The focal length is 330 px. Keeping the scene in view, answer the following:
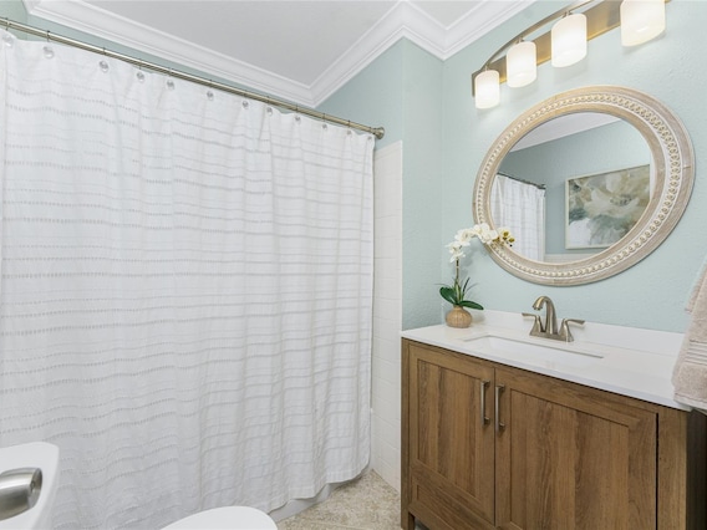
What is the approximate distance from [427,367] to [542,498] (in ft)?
1.78

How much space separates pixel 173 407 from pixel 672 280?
1.95m

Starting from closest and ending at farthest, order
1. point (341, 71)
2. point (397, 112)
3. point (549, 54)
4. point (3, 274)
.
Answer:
point (3, 274) < point (549, 54) < point (397, 112) < point (341, 71)

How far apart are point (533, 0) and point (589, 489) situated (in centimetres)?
191

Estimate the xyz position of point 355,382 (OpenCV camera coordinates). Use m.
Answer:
(0.01, 0.66, 1.82)

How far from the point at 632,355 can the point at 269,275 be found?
1.48 meters

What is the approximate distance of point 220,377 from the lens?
1.47 meters

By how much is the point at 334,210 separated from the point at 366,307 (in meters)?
0.58

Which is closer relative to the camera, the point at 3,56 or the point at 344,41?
the point at 3,56

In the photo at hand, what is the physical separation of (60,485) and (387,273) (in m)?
1.58

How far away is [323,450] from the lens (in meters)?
1.74

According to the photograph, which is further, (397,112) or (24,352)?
(397,112)

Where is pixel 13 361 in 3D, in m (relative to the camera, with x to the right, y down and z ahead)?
(-1.13, 0.32, 1.11)

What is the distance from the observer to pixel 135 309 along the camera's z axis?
1.30 meters

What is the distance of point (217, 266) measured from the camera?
1.46 meters

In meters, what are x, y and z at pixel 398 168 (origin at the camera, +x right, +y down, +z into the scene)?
(0.25, -0.53, 1.77)

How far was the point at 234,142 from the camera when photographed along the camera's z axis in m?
1.50

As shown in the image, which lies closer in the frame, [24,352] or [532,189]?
[24,352]

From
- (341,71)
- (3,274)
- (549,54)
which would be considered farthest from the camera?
(341,71)

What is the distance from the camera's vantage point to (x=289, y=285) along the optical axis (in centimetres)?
164

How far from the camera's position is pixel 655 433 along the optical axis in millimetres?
778

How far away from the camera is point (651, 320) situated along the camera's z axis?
115 cm

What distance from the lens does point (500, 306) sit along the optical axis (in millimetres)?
1598
